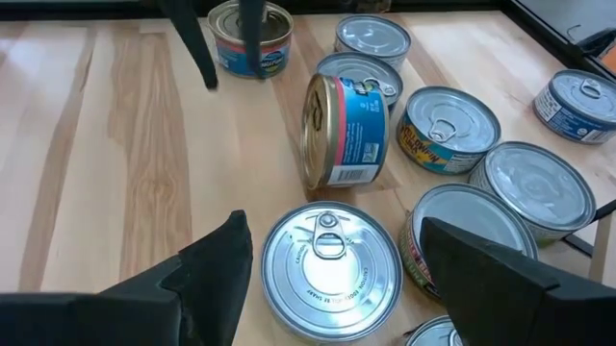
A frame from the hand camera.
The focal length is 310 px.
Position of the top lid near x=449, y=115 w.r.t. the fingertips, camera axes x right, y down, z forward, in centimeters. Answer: 11.5, -7.3, 17.7
